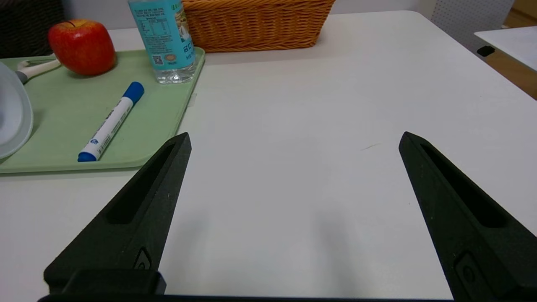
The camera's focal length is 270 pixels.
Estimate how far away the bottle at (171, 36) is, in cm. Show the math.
Physical span ~ 5.6 cm
Opposite edges: (144, 45), (188, 31)
Apparent span = sqrt((188 - 144)**2 + (45 - 31)**2) = 46 px
Distance from the camera = focal length * physical span / apparent span = 270 * 5.6 / 46 = 32.9 cm
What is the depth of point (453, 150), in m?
0.25
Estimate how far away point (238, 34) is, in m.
0.43
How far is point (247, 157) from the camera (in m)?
0.26
